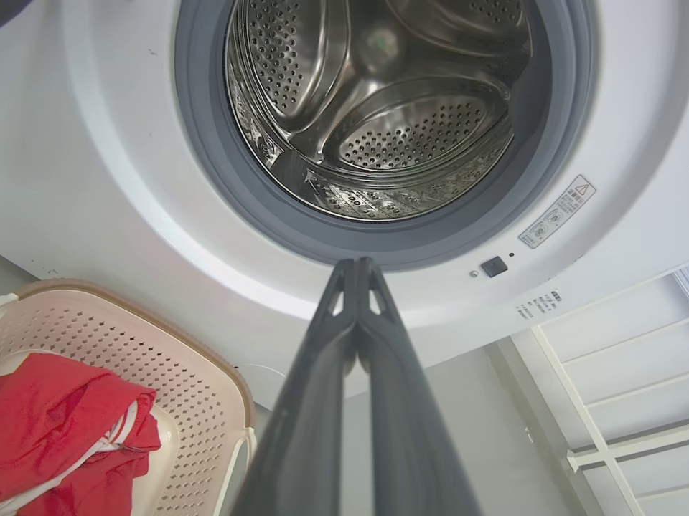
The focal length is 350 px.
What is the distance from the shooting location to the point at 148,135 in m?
0.335

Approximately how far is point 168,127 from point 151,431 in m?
0.366

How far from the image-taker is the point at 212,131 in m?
0.329

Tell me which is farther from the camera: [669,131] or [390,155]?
[390,155]

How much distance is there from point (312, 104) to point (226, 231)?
15.75 inches

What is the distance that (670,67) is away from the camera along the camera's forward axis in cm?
23.4

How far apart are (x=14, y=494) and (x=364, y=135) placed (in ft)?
2.308

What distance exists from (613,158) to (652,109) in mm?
46

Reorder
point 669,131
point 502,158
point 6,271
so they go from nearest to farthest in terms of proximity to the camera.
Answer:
point 669,131 → point 502,158 → point 6,271

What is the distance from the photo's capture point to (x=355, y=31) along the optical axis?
0.599 meters

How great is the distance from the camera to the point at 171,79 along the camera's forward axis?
0.985 feet

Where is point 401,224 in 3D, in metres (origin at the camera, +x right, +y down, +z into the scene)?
(0.070, -0.041, 0.429)

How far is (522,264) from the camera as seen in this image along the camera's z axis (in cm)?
37.6

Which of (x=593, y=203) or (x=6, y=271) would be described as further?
(x=6, y=271)

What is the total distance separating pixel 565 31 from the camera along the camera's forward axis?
0.238 m

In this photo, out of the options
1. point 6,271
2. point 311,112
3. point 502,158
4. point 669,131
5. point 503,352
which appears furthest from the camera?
point 503,352

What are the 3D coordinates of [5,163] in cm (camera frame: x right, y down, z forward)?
(-33.7, -9.5, 35.0)

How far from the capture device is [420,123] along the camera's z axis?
2.259ft

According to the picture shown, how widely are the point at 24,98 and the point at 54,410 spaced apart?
0.297 metres

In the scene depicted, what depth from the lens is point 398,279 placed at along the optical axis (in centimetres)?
41.4

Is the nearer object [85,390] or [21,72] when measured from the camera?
[21,72]

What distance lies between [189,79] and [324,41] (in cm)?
40.5

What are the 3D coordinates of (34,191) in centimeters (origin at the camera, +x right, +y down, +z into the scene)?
(-32.2, -6.9, 36.9)
